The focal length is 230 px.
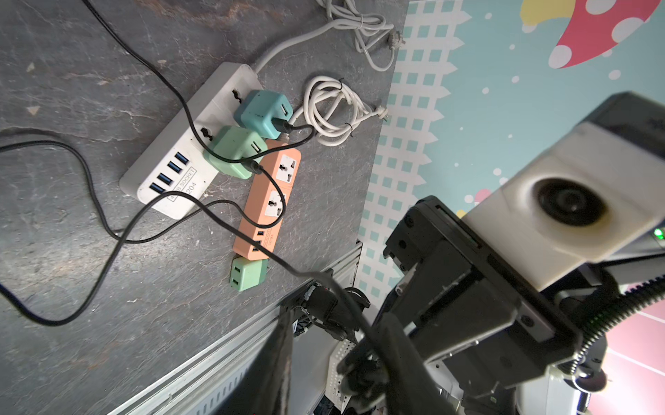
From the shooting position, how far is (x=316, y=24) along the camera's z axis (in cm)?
35.0

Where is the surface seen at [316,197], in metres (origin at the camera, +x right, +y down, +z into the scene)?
(-0.039, -0.007, 0.478)

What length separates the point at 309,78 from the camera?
0.368 meters

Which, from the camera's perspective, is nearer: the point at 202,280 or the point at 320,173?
the point at 202,280

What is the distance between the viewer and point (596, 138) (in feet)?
0.276

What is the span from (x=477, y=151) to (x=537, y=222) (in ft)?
2.034

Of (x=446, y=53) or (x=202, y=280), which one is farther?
(x=446, y=53)

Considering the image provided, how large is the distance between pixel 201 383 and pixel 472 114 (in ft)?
2.604

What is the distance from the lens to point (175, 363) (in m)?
0.290

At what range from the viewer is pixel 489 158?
2.027ft

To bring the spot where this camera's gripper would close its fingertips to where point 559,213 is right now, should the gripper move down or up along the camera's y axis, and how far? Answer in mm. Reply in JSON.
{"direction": "up", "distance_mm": 46}

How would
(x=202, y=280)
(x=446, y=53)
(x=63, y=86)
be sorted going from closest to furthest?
(x=63, y=86) → (x=202, y=280) → (x=446, y=53)

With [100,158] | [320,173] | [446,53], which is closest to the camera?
[100,158]

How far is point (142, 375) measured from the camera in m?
0.258

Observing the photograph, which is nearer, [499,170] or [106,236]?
[106,236]

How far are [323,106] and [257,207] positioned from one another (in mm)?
208

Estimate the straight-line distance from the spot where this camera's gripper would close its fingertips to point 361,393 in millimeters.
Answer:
33

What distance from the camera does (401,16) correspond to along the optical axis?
610mm

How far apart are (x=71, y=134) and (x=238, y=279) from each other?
221 millimetres

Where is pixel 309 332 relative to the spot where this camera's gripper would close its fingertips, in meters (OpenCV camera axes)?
(-0.068, 0.277, 0.521)

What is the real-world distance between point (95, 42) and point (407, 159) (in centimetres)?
68.6

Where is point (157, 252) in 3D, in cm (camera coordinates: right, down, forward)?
(-18.3, 4.9, 23.9)

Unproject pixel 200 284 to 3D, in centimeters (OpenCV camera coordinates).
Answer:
(-17.1, 9.9, 29.3)

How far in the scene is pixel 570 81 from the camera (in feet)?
1.746

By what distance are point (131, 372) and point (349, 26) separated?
527 mm

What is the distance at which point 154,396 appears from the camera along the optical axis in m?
0.279

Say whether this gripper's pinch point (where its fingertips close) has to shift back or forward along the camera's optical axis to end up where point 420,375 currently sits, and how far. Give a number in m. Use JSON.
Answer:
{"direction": "back", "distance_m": 0.030}
